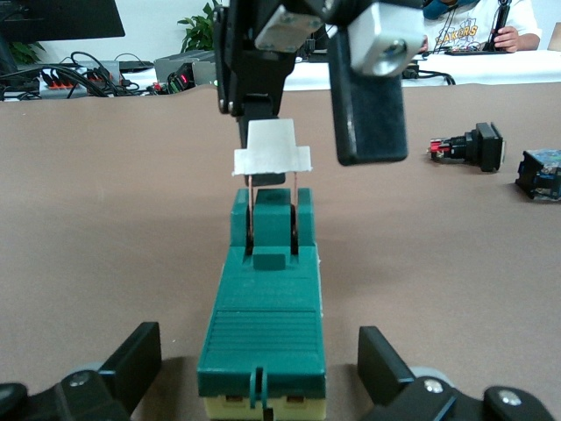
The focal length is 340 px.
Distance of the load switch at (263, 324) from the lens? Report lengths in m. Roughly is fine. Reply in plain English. It's about 0.13 m away.
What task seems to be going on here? fitting parts together
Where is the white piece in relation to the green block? The white piece is above the far end of the green block.
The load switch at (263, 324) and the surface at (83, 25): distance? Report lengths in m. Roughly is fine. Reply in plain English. About 1.10 m.
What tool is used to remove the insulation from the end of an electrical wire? a wire stripper
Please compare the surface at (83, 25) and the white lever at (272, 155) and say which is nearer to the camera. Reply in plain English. The white lever at (272, 155), by the look of it.
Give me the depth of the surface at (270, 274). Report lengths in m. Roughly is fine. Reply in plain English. Around 0.15 m.
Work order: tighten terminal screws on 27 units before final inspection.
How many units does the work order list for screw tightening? 27 units
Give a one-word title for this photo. Assembly
